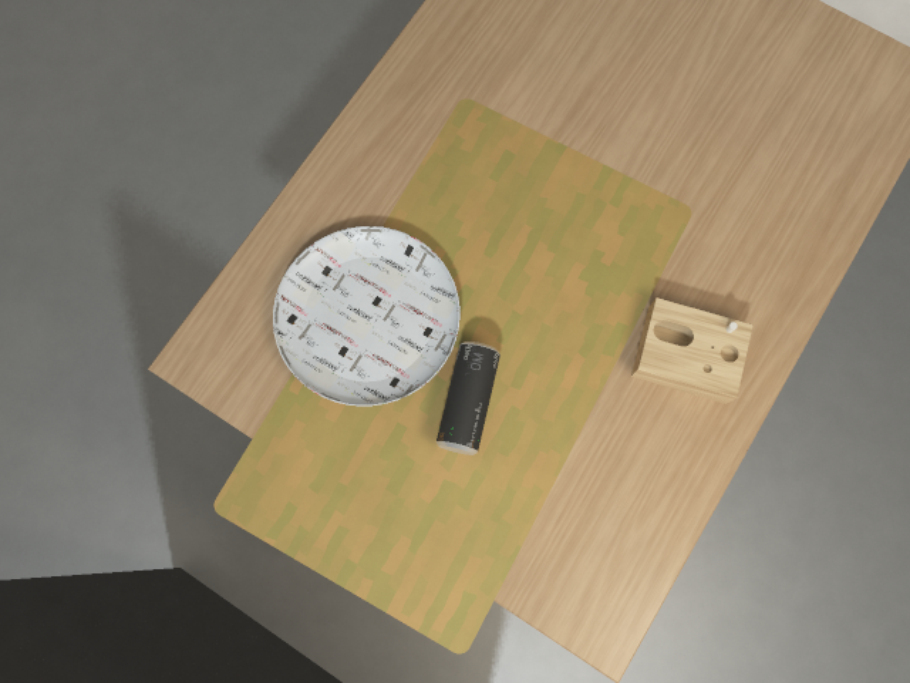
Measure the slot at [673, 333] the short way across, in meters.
approx. 0.03 m
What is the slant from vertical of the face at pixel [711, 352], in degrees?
approx. 89 deg
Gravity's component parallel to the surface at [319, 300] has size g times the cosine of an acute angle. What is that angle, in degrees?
approx. 90 deg
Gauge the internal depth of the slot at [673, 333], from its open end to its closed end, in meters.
approx. 0.03 m
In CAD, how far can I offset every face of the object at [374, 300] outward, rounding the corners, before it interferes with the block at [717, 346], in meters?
approx. 0.23 m
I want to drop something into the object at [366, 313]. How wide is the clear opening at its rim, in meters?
approx. 0.24 m
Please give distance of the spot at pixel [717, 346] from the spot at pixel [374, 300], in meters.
approx. 0.44 m
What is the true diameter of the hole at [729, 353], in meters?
approx. 0.02 m
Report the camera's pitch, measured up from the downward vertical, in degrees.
approx. 14 deg
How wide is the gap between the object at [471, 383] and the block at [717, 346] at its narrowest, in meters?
approx. 0.17 m
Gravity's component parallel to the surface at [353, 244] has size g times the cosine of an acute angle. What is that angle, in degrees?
approx. 63 deg
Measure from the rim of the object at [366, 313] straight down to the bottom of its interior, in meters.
approx. 0.02 m
